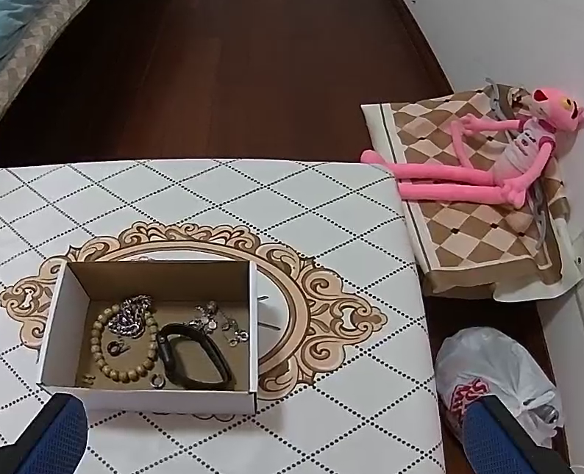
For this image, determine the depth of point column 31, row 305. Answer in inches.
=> 17.0in
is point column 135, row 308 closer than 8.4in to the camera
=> No
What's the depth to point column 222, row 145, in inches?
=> 48.9in
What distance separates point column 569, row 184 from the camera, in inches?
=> 30.2in
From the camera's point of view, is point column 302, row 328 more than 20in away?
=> No
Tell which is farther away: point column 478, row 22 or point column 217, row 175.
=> Point column 478, row 22
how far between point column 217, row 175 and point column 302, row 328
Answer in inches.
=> 8.9in
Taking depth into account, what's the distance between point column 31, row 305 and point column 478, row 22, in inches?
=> 49.1in
